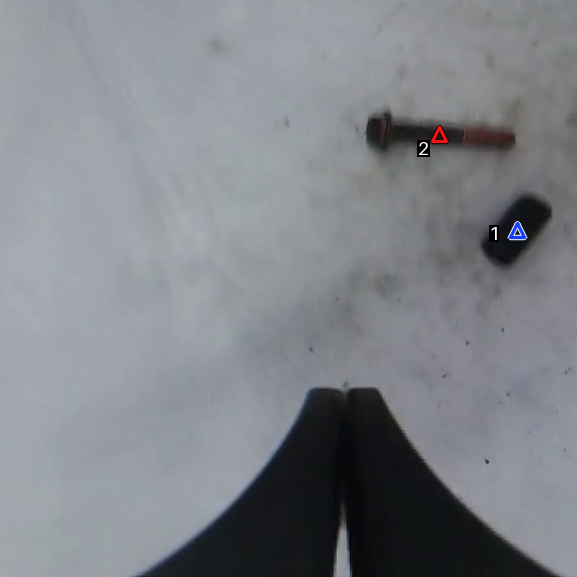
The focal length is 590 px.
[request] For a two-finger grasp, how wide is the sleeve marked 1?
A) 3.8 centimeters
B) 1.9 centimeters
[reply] B
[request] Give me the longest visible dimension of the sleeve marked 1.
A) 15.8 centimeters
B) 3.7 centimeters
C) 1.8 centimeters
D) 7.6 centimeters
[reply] B
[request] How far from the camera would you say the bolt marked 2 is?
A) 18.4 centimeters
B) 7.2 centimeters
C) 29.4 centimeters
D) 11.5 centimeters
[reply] C
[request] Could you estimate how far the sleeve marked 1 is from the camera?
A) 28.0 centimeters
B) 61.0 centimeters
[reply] A
